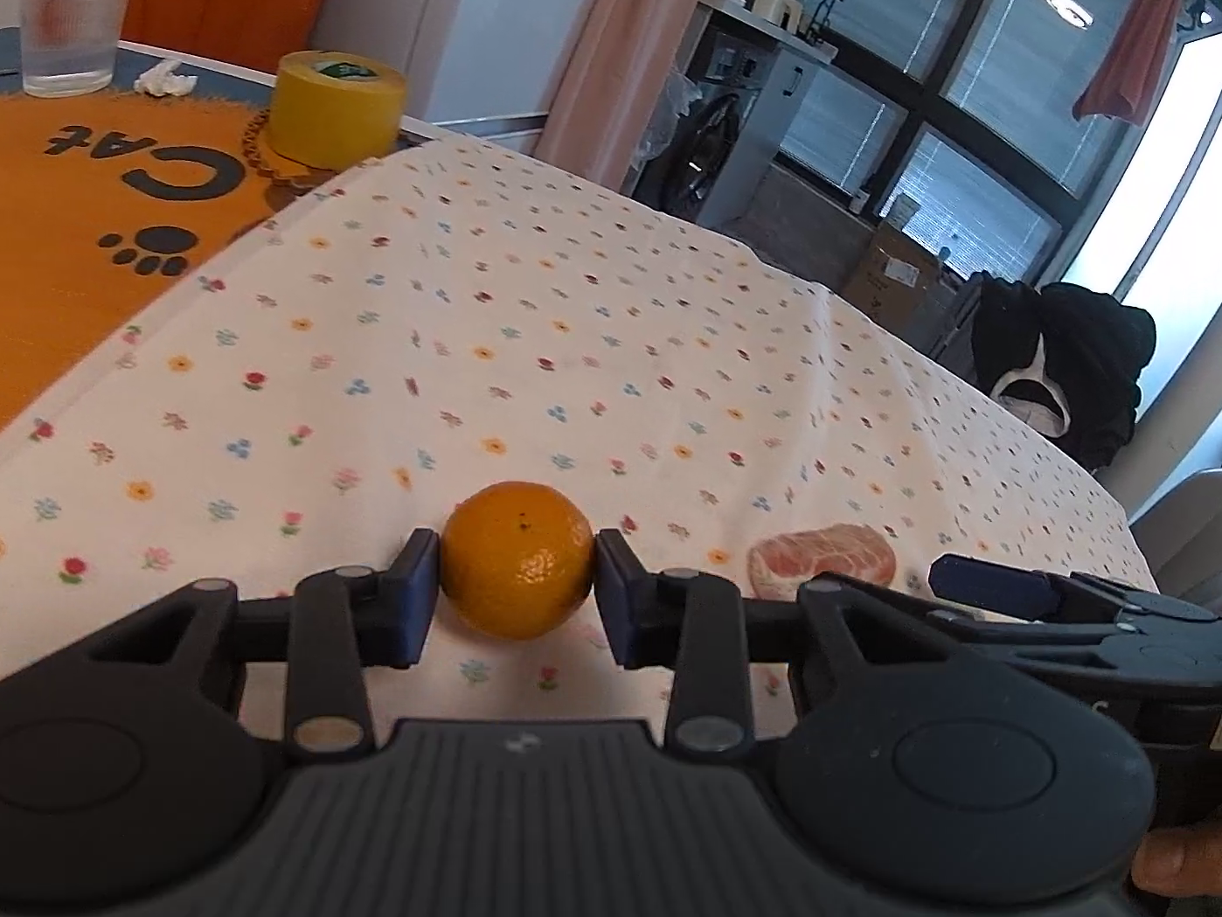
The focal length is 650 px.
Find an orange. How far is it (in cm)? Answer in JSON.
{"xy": [514, 553], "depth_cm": 13.5}
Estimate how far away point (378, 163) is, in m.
0.314
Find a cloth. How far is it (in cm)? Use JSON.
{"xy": [461, 316], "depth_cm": 26.9}
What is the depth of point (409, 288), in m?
0.246
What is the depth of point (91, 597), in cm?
12.9
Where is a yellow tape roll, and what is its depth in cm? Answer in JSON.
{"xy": [334, 111], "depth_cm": 32.2}
